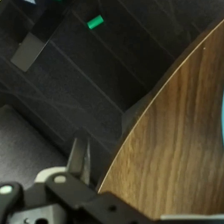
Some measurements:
**Depth of pixel (52, 117) from the viewer?**
1.31 m

**Figure out whether pixel (28, 107) or pixel (146, 113) is nearer the camera.**
Pixel (146, 113)

**Work out which of pixel (160, 22) and pixel (160, 155) is closer to the camera.**
Pixel (160, 155)

**please estimate depth for pixel (70, 39)**
1.23 m

**Distance of pixel (164, 56) from the lens?**
1.23 m

**Taking depth into account, what's the distance between pixel (160, 155) and pixel (146, 113)?**
0.03 m

